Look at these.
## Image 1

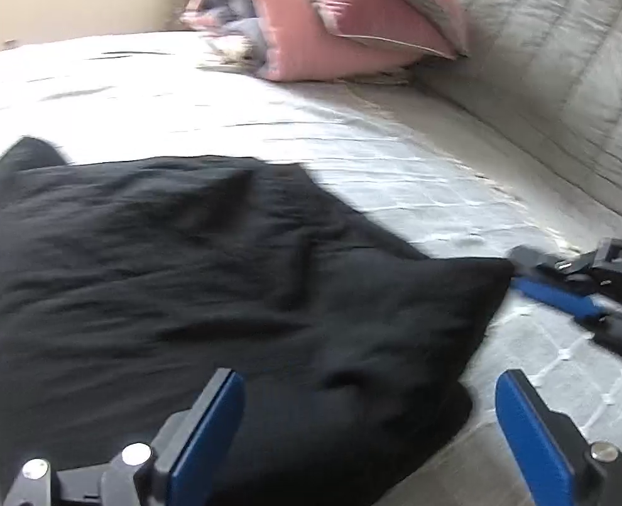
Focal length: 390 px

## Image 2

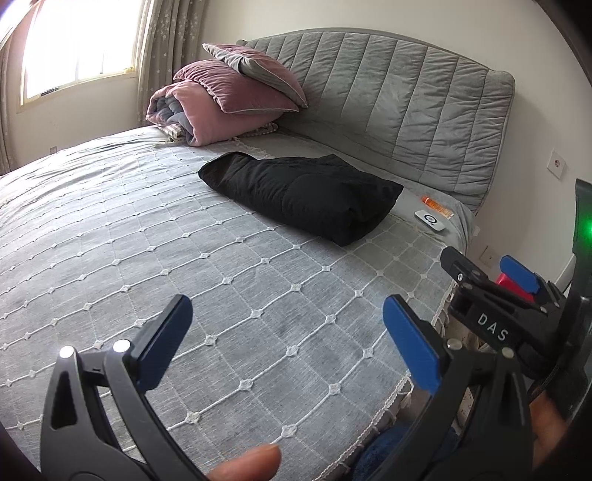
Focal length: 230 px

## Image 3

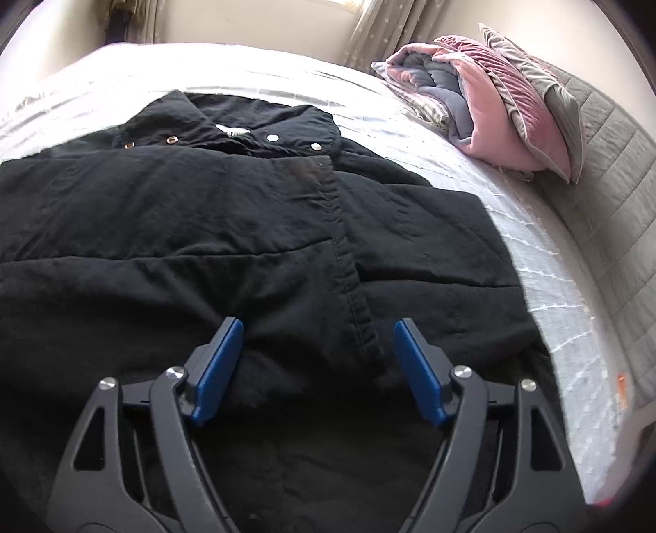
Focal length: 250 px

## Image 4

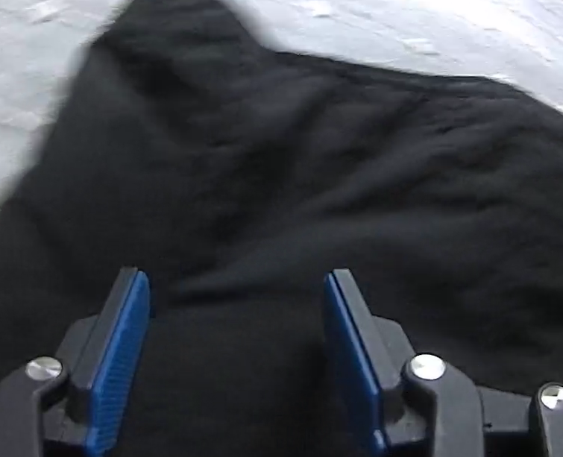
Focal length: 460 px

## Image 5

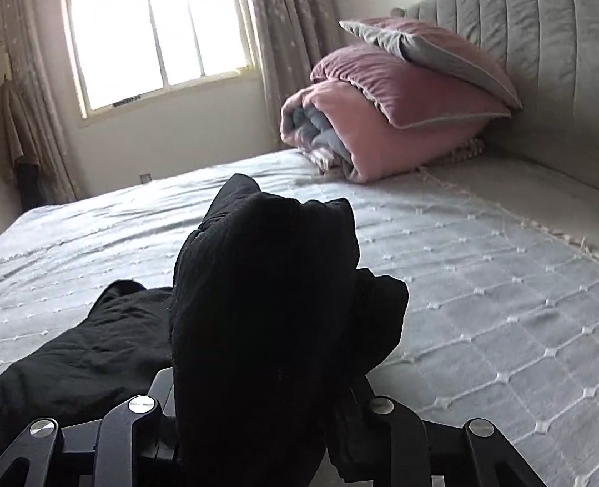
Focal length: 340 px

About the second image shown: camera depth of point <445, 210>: 62.8 centimeters
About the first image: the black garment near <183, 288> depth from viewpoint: 22.6 centimeters
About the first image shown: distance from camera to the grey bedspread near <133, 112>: 59.8 centimeters
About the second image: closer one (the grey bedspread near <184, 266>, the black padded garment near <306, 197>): the grey bedspread
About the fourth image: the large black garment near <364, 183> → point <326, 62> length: 6.6 centimeters
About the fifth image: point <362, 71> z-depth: 86.9 centimeters
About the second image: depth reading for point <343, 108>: 87.6 centimeters
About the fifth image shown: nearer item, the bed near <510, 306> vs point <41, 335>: the bed near <510, 306>
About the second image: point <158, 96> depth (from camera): 86.1 centimeters
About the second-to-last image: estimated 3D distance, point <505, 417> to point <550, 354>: 10.5 centimeters
